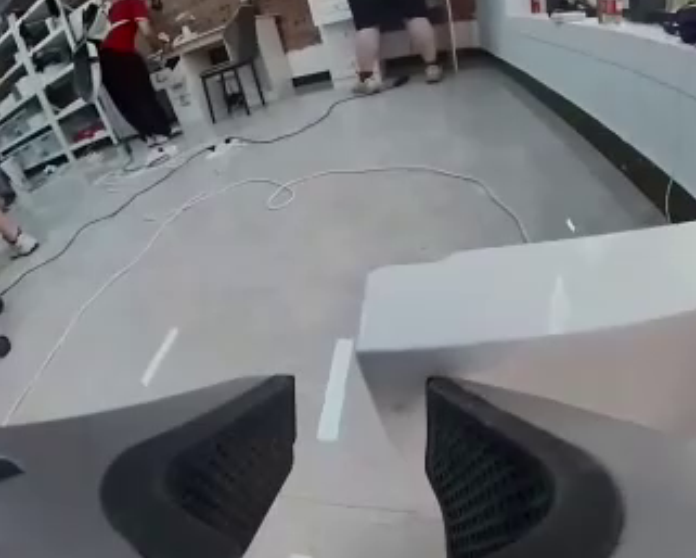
How far is point 350,281 from point 217,359?
(A) 0.804 m (B) 0.502 m (C) 0.313 m
Answer: C
Quick one: depth of point 276,29?
(A) 2.455 m (B) 1.481 m
Answer: A
What is the distance between the camera and point 224,209?
(A) 1.127 m (B) 0.716 m
Answer: A
